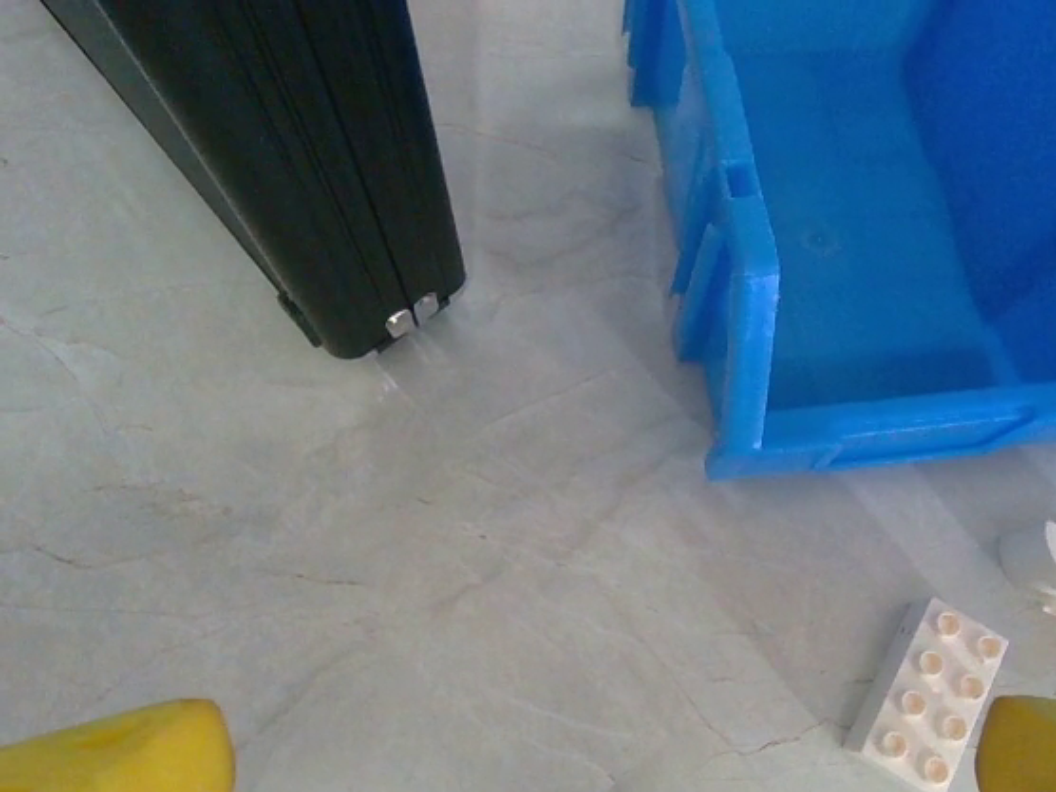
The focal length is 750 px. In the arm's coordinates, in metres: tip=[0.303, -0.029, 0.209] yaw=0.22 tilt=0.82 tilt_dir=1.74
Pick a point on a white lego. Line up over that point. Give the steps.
White lego: pixel (914, 726)
Spot straight below the gripper: (569, 739)
Error right in the image ≈ 0.121 m
Error up in the image ≈ 0.003 m
Image right, in the arm's axes = (cos(yaw), sin(yaw)) = (cos(0.22), sin(0.22)) = (0.976, 0.218)
Image up, in the arm's axes = (-sin(yaw), cos(yaw)) = (-0.218, 0.976)
Move = error right × image right + error up × image up = 0.121 × (0.976, 0.218) + 0.003 × (-0.218, 0.976) = (0.117, 0.029) m
New position = tip + move = (0.303, -0.029) + (0.117, 0.029) = (0.420, 0.000) m
Distance to move = √(0.117² + 0.029²) = 0.121 m
Lined up before moving (within 0.02 m)? 0.121 ≥ 0.02, so no
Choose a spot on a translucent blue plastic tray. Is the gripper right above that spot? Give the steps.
Translucent blue plastic tray: pixel (942, 204)
Spot straight below the gripper: (569, 739)
Error right in the image ≈ 0.173 m
Error up in the image ≈ 0.233 m
Image right, in the arm's axes = (cos(yaw), sin(yaw)) = (cos(0.22), sin(0.22)) = (0.976, 0.218)
Image up, in the arm's axes = (-sin(yaw), cos(yaw)) = (-0.218, 0.976)
Move = error right × image right + error up × image up = 0.173 × (0.976, 0.218) + 0.233 × (-0.218, 0.976) = (0.118, 0.265) m
New position = tip + move = (0.303, -0.029) + (0.118, 0.265) = (0.421, 0.236) m
Distance to move = √(0.118² + 0.265²) = 0.290 m
Lined up (within 0.02 m)? 0.290 ≥ 0.02, so no
